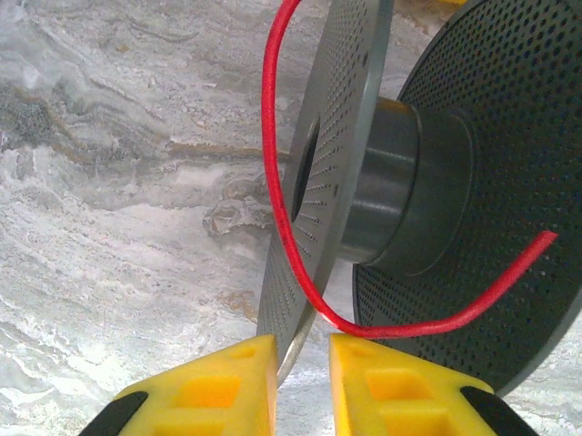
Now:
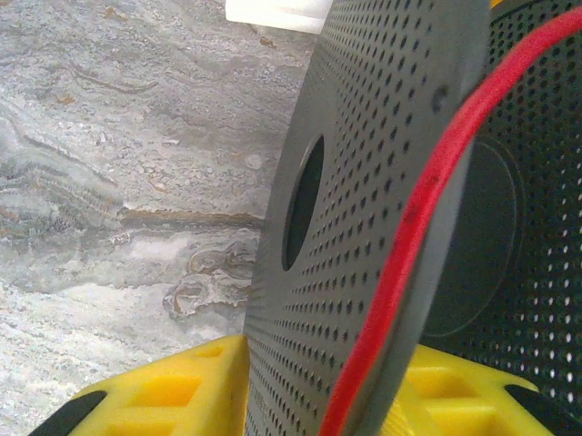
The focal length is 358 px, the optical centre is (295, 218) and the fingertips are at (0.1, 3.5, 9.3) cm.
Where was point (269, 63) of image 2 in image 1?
[295, 14]
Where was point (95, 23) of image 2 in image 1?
out of view
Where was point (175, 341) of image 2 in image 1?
[212, 254]
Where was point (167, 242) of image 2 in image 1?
[206, 172]
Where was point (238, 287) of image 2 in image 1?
[266, 212]
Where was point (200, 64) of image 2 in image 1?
[234, 15]
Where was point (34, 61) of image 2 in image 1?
[96, 14]
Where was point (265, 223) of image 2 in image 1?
[289, 158]
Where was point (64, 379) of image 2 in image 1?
[124, 280]
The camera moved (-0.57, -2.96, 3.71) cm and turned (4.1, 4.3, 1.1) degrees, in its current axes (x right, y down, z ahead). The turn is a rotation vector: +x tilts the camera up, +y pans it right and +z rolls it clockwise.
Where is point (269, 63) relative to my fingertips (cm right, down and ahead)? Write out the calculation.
In image 1: (295, 14)
Lens distortion: small
With the camera's turn undone = (295, 14) rotated by (-4.1, -4.3, -1.1) degrees = (265, 46)
Disparity in y = 46 - 63 = -17 px
Pixels from centre = 46 - 218 = -172 px
Depth = (focal length * move down - pixels from centre * move ahead) / disparity = (358 * (-2.96) - (-172) * 3.71) / (-17) = (-1059.68 - (-638.12)) / (-17) = -421.56 / (-17) = 24.8 cm
Right of the camera: about -1.8 cm
Down from the camera: about -10.9 cm
From the fingertips = (right, down, depth) - fingertips = (-1.8, -10.9, 24.8) - (0.1, 3.5, 9.3) = (-1.9, -14.4, 15.5) cm
Would closing now pinch that exact spot? no
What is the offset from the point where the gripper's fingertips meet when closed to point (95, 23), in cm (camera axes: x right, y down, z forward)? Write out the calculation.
In image 1: out of view, so can't triangulate
Estimated depth: about 22.2 cm
Right of the camera: about -12.6 cm
Down from the camera: about -12.3 cm
From the fingertips = (right, down, depth) - fingertips = (-12.6, -12.3, 22.2) - (0.1, 3.5, 9.3) = (-12.7, -15.8, 12.9) cm
Would closing now pinch that exact spot? no
